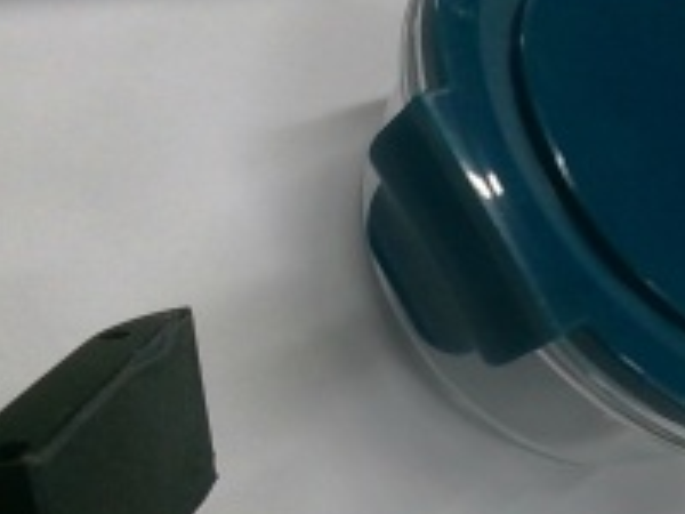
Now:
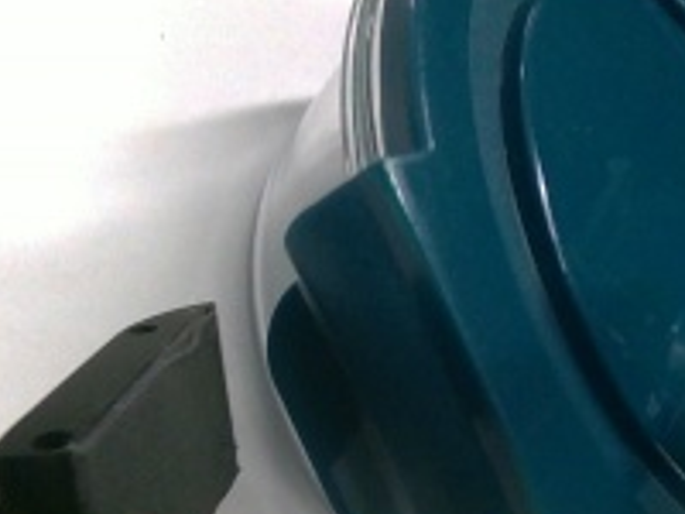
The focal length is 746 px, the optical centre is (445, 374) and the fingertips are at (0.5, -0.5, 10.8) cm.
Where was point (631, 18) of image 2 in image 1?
out of view
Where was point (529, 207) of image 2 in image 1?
[529, 120]
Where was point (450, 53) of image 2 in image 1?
[465, 28]
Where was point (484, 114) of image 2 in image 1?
[492, 64]
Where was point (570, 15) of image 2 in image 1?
out of view
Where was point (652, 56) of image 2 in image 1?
[646, 13]
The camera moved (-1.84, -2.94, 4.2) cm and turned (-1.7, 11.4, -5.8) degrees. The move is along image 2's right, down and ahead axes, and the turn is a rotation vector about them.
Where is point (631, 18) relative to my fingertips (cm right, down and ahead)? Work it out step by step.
Match in image 1: out of view, so can't triangulate
Estimated depth ~ 12.9 cm
Right of the camera = (x - centre x) * depth / focal length = (631 - 445) * 12.9 / 746 = 3.2 cm
Down from the camera = (y - centre y) * depth / focal length = (18 - 374) * 12.9 / 746 = -6.2 cm
From the fingertips = (right, down, depth) - fingertips = (3.2, -6.2, 12.9) - (0.5, -0.5, 10.8) = (2.7, -5.7, 2.1) cm
Between the fingers? no
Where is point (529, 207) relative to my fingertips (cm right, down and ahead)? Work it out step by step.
Match in image 1: (529, 120)
Lens distortion: small
Without the rotation = (529, 120) rotated by (1.7, -11.4, 5.8) degrees = (407, 99)
Disparity in x = 407 - 529 = -122 px
Pixels from centre = 407 - 445 = -38 px
Depth = (focal length * move right - pixels from centre * move ahead) / disparity = (746 * (-1.84) - (-38) * 4.2) / (-122) = (-1372.64 - (-159.6)) / (-122) = -1213.04 / (-122) = 9.9 cm
Right of the camera = (x - centre x) * depth / focal length = (529 - 445) * 9.9 / 746 = 1.1 cm
Down from the camera = (y - centre y) * depth / focal length = (207 - 374) * 9.9 / 746 = -2.2 cm
From the fingertips = (right, down, depth) - fingertips = (1.1, -2.2, 9.9) - (0.5, -0.5, 10.8) = (0.6, -1.7, -0.9) cm
Between the fingers? no
